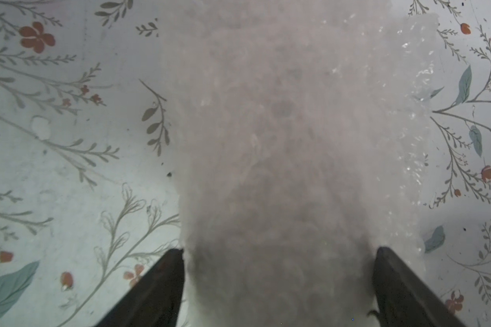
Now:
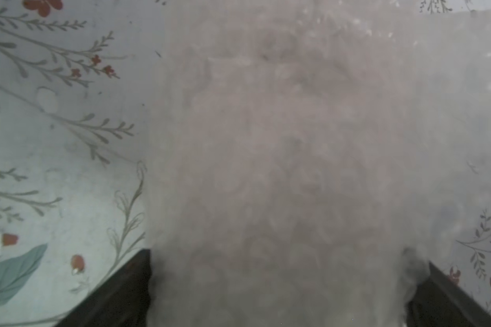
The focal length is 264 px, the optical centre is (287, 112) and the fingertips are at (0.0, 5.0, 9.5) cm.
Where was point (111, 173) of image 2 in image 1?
[98, 194]
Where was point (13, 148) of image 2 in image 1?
[10, 172]
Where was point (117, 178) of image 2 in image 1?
[104, 198]
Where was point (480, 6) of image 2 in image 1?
[471, 18]
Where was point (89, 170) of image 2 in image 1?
[78, 192]
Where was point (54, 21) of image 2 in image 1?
[47, 56]
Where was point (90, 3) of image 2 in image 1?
[80, 39]
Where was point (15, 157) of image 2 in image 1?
[11, 180]
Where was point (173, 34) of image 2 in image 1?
[154, 63]
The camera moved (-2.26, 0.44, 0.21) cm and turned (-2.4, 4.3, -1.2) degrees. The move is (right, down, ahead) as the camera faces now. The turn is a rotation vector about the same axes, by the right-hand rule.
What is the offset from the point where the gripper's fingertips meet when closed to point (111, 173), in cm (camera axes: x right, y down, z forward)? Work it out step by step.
Same point in image 1: (98, 194)
Lens distortion: small
Corrected for the turn = (98, 194) rotated by (2.4, -4.3, 1.2) degrees = (67, 182)
Shift in x = 67 - 111 = -44 px
Pixels from centre = 67 - 287 = -220 px
Depth = (focal length * move right - pixels from centre * move ahead) / shift = (264 * (-2.26) - (-220) * 0.21) / (-44) = (-596.64 - (-46.2)) / (-44) = -550.44 / (-44) = 12.5 cm
Right of the camera: about -8.3 cm
Down from the camera: about 2.7 cm
From the fingertips = (right, down, depth) - fingertips = (-8.3, 2.7, 12.5) - (0.0, 5.0, 9.5) = (-8.3, -2.3, 3.0) cm
Between the fingers? no
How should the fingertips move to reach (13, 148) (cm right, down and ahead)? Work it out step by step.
Same point in image 1: (10, 172)
Lens distortion: small
Corrected for the turn = (10, 172) rotated by (2.4, -4.3, 1.2) degrees = (-34, 159)
Shift in x = -34 - 13 = -47 px
Pixels from centre = -34 - 287 = -321 px
Depth = (focal length * move right - pixels from centre * move ahead) / shift = (264 * (-2.26) - (-321) * 0.21) / (-47) = (-596.64 - (-67.41)) / (-47) = -529.23 / (-47) = 11.3 cm
Right of the camera = (x - centre x) * depth / focal length = (13 - 287) * 11.3 / 264 = -11.7 cm
Down from the camera = (y - centre y) * depth / focal length = (148 - 112) * 11.3 / 264 = 1.5 cm
From the fingertips = (right, down, depth) - fingertips = (-11.7, 1.5, 11.3) - (0.0, 5.0, 9.5) = (-11.7, -3.5, 1.8) cm
Between the fingers? no
